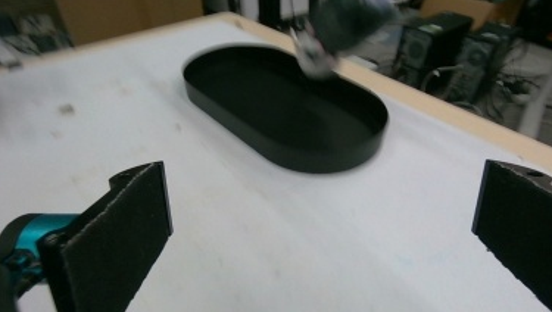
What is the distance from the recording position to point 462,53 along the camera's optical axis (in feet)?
4.969

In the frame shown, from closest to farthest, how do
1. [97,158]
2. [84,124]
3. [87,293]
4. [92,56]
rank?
[87,293]
[97,158]
[84,124]
[92,56]

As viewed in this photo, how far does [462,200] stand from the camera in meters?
0.287

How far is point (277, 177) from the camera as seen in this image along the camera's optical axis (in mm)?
317

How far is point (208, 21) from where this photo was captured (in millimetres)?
696

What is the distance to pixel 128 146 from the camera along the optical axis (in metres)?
0.361

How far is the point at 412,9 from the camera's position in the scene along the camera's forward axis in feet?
9.131

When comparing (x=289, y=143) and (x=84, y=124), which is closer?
(x=289, y=143)

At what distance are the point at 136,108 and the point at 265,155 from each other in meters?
0.202

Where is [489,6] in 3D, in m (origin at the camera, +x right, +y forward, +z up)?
(1.311, 1.917, 0.918)

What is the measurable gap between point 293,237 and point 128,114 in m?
0.279

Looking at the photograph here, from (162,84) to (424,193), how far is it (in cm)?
37.7

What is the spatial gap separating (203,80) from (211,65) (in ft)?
0.108

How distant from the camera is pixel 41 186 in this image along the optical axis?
1.038 ft

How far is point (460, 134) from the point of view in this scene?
1.197 ft

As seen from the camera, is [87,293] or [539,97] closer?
[87,293]

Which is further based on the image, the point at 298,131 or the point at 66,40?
the point at 66,40

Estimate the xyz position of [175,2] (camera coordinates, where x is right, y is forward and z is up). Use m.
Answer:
(-0.474, 1.540, 0.732)

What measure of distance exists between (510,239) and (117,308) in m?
0.094

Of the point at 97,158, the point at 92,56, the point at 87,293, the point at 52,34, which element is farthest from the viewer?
the point at 52,34

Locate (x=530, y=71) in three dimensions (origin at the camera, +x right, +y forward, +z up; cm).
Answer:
(150.7, 183.4, 50.1)

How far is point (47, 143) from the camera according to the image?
36.8 centimetres

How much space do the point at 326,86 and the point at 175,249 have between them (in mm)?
285
